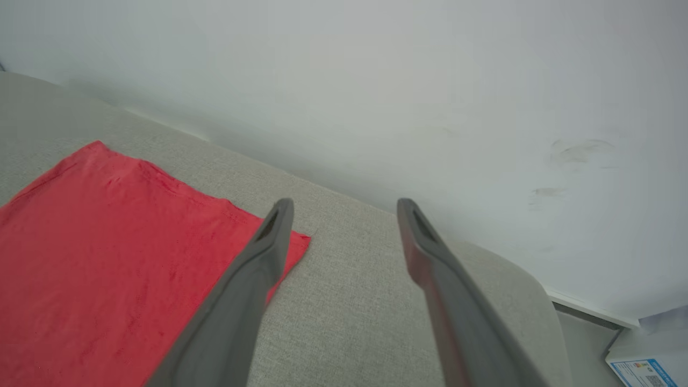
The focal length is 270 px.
[INFO] the surface at <229, 141> distance to camera: 628 mm
[INFO] the surface at <377, 324>-to-surface at <611, 142> depth gap: 89 mm
[INFO] Distance (the surface at <486, 98>, the surface at <117, 198>): 513 mm
[INFO] the surface at <117, 198> distance from lens: 309 mm
[INFO] the surface at <486, 98> distance from viewpoint: 386 mm
[INFO] distance the surface at <493, 130> to the surface at <377, 324>: 345 mm
[INFO] distance the surface at <595, 98> to the surface at <229, 141>: 680 mm
[INFO] depth at the surface at <493, 130>: 418 mm
